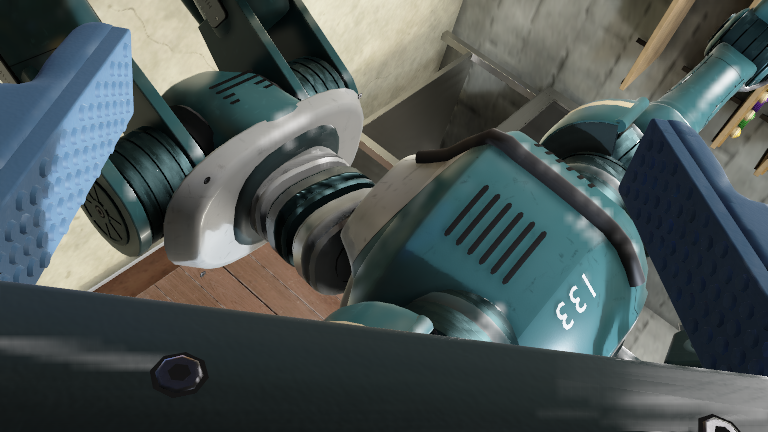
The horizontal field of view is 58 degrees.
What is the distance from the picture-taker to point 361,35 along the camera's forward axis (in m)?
2.662

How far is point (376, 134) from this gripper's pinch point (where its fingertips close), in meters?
2.769

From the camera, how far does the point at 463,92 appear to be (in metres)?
3.504

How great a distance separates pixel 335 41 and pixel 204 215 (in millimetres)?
1947

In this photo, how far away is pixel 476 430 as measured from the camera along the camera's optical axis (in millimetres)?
60

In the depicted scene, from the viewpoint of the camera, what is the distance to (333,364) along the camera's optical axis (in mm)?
63

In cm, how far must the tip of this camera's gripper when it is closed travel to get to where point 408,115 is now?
294.0

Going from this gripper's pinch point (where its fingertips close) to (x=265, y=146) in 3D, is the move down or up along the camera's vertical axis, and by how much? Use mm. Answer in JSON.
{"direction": "up", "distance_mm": 50}

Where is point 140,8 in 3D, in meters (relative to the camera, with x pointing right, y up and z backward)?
(-0.597, 0.509, -1.692)

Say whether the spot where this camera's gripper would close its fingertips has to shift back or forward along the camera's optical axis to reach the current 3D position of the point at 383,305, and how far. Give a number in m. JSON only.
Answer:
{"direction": "forward", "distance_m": 0.334}

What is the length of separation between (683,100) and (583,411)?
836 millimetres

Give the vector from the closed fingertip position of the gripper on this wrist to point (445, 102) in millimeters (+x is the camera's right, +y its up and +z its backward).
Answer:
(296, 528, -3193)

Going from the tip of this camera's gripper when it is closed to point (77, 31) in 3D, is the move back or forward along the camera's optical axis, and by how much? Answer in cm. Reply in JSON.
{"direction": "back", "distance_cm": 1.9}

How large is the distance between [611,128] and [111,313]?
70.4 centimetres

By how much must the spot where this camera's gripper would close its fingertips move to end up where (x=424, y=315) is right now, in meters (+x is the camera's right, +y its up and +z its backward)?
(0.028, -0.097, -0.368)

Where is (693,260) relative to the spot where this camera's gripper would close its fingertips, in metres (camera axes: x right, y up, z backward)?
(0.055, -0.030, 0.025)

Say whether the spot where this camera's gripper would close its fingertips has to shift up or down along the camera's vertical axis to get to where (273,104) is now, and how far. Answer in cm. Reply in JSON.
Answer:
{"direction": "up", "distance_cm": 9.9}

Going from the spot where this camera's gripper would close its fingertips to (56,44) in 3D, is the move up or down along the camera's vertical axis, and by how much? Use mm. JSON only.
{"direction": "up", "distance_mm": 145}

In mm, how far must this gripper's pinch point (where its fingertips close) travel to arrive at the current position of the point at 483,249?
404

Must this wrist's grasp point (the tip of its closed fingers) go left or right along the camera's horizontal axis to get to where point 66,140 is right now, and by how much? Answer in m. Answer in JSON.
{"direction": "left", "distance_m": 0.052}
